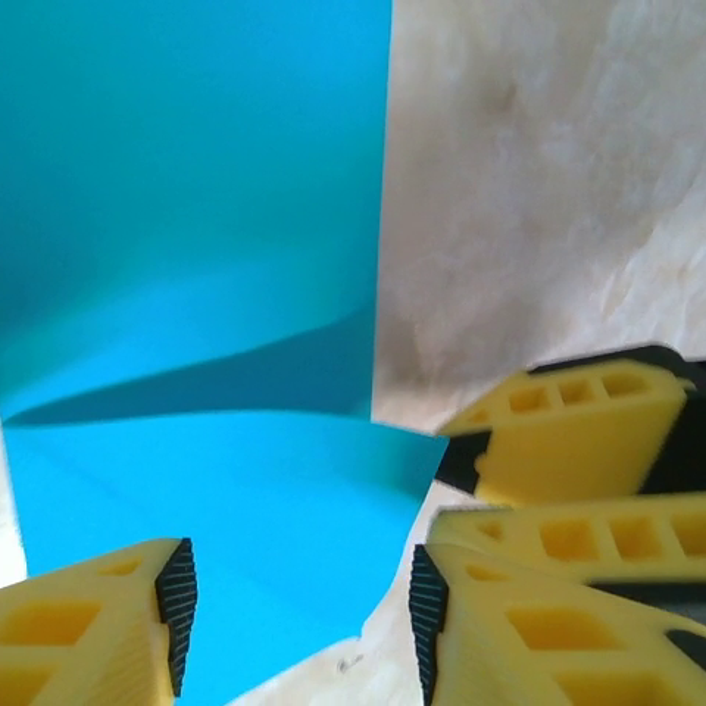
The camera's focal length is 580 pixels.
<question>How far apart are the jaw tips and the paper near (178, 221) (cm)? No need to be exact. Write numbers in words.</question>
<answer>Eight centimetres</answer>
